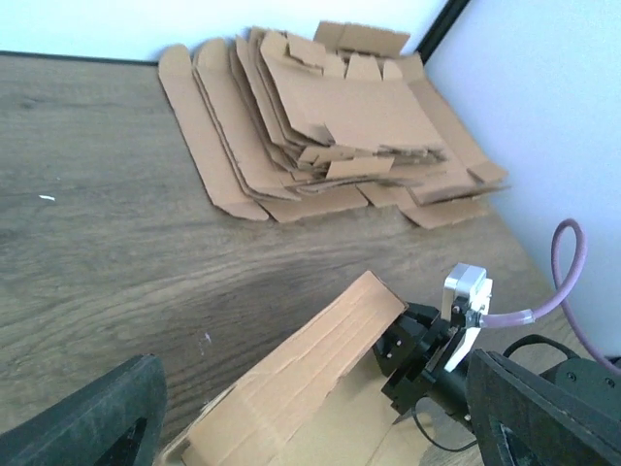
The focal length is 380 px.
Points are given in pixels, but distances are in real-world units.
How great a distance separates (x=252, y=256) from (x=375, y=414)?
0.232 metres

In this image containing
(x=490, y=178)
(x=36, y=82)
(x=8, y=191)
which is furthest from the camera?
(x=490, y=178)

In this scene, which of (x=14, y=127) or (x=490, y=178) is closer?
(x=14, y=127)

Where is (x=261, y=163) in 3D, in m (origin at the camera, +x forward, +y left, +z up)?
(0.554, 0.077, 0.106)

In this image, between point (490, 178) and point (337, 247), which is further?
point (490, 178)

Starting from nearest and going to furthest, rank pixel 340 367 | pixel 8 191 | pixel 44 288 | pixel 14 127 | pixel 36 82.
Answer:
pixel 340 367 < pixel 44 288 < pixel 8 191 < pixel 14 127 < pixel 36 82

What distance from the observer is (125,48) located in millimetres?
586

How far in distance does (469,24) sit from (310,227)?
1.985ft

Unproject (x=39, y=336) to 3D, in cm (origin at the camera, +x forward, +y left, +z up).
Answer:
(34.1, 24.9, -9.1)

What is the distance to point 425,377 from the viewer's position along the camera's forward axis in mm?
308

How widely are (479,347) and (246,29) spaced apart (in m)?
0.634

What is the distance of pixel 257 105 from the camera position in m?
0.583

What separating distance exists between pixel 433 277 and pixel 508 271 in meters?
0.180

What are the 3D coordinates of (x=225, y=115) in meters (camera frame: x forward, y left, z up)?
(0.577, 0.135, 0.185)

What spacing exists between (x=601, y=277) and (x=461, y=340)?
1.744ft

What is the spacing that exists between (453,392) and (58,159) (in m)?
0.490

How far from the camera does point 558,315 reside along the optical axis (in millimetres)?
654

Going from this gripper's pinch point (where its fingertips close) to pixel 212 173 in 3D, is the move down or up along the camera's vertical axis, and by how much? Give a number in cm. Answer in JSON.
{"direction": "up", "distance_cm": 12.0}

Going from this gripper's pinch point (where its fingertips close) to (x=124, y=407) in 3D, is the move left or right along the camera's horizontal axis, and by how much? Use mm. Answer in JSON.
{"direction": "left", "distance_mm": 39}

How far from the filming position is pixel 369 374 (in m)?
0.427

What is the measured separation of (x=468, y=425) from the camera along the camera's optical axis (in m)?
0.322

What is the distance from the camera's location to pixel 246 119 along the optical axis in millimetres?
591

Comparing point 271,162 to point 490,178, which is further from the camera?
point 490,178

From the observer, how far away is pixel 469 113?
82.9cm

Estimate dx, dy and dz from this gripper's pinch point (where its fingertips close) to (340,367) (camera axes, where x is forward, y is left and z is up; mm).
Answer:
(180, -18, -60)

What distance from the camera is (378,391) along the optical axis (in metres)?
0.428

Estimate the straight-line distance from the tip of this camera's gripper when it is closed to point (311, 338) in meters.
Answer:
0.194
